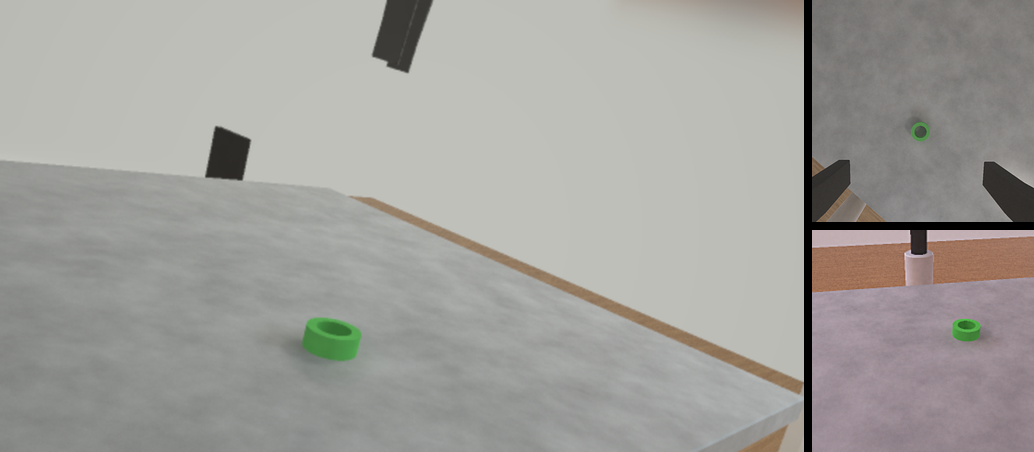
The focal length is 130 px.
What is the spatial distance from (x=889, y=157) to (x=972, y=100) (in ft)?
0.90

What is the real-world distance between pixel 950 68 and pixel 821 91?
1.167 ft

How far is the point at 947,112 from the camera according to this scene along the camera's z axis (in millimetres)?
352

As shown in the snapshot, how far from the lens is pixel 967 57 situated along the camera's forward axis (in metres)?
0.35

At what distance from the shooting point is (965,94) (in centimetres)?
35.1

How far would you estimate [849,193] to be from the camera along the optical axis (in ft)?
4.19

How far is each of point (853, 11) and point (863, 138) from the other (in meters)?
0.34

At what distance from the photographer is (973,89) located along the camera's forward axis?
351 mm

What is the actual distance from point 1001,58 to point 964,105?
161mm

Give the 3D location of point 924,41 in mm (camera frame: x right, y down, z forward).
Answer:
(5, -185, 351)

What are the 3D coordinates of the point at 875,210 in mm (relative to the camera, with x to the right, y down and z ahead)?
(-134, 277, 352)

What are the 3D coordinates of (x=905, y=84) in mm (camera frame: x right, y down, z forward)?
(-46, -71, 351)

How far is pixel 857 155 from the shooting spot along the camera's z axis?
0.35 meters

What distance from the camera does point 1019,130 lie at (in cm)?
35.2

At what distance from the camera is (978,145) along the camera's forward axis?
352mm

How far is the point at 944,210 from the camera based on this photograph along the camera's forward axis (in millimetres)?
352

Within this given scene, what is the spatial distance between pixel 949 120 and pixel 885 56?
245mm
